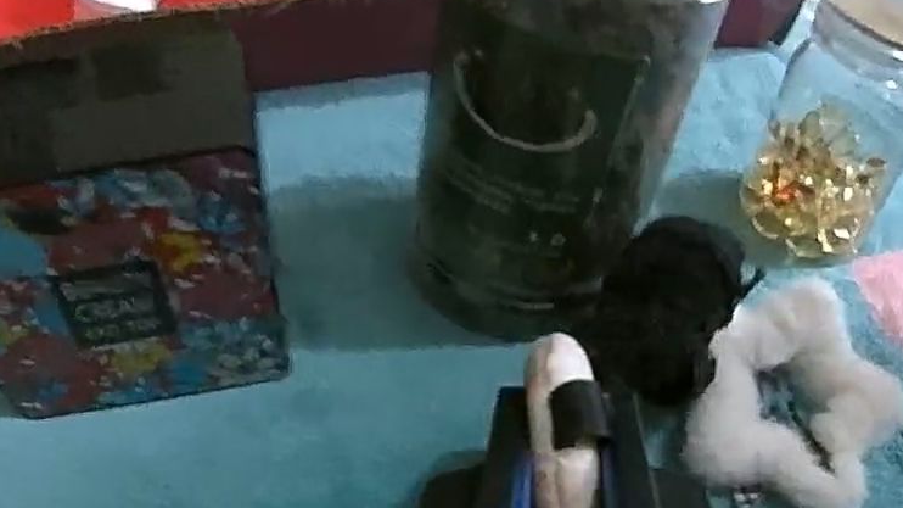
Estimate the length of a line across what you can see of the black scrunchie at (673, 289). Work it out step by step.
Physical size ≈ 2.6 cm
Opposite edges: (607, 278), (717, 332)
Apparent size = √((717 - 607)² + (332 - 278)²) = 123 px
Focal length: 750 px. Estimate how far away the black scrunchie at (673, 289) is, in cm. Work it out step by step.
Distance = focal length × physical size / apparent size = 750 × 2.6 / 123 = 15.9 cm
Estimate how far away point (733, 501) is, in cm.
15.6
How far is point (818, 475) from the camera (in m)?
0.15
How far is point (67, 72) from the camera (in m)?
0.12
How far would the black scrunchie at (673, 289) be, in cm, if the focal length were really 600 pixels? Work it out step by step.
Distance = focal length × physical size / apparent size = 600 × 2.6 / 123 = 12.7 cm
